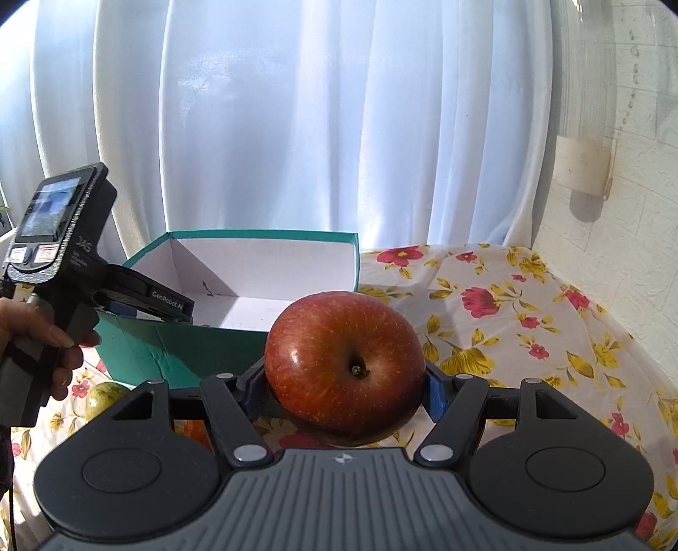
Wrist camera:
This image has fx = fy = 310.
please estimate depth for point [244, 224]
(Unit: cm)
Depth: 55.1cm.
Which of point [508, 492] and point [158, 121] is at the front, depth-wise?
Point [508, 492], it seems.
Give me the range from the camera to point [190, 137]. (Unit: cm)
The camera is 43.8cm from point [190, 137].
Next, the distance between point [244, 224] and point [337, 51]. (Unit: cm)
Just about 34.3cm.
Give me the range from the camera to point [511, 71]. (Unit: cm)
About 43.0cm.
